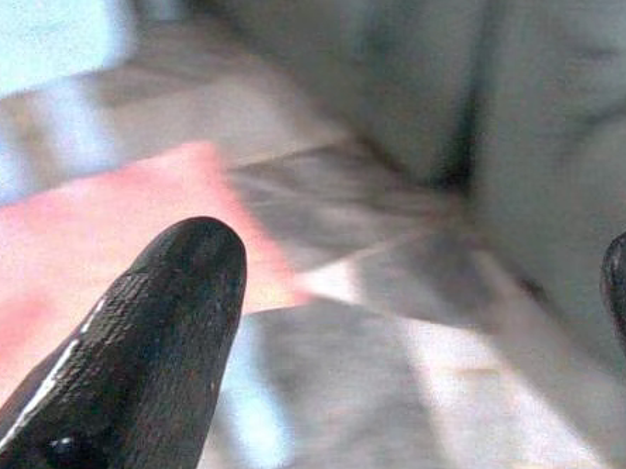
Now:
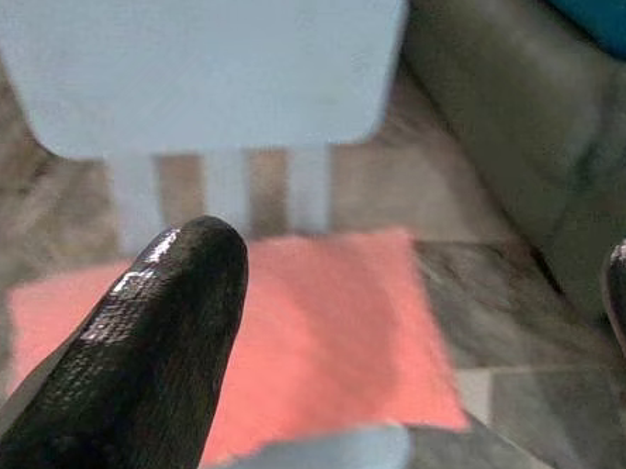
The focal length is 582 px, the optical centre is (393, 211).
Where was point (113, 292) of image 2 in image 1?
on the gripper
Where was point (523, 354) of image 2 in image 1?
[377, 234]
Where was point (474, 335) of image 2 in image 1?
[327, 232]
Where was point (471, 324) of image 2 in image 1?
[323, 223]
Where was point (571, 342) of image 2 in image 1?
[419, 208]
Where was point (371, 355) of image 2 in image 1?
hidden
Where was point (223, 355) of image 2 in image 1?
on the gripper
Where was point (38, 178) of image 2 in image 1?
out of view
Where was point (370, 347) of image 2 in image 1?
hidden
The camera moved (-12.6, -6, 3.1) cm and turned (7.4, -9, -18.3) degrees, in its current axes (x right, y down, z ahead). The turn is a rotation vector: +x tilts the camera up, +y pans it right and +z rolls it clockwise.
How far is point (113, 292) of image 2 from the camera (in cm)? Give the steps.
In image 1: it moves with the camera, so can't triangulate
Estimated depth: about 7.2 cm
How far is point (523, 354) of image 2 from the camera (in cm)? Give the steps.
In image 1: (377, 234)
Lens distortion: small
With the camera's turn undone = (377, 234) rotated by (-7.4, 9, 18.3) degrees = (449, 318)
Shift in x = 449 - 523 = -74 px
Pixels from centre = 449 - 393 = 56 px
Depth = (focal length * move right - pixels from centre * move ahead) / shift = (582 * (-12.6) - 56 * 3.1) / (-74) = (-7333.2 - 173.6) / (-74) = -7506.8 / (-74) = 101.4 cm
